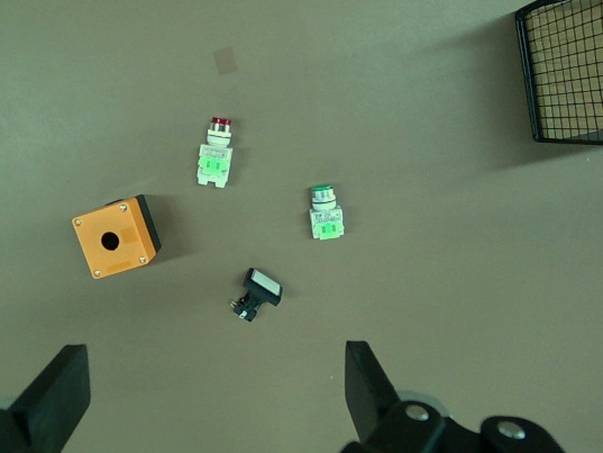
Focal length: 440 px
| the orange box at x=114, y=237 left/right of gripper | left |
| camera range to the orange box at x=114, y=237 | 510 millimeters |
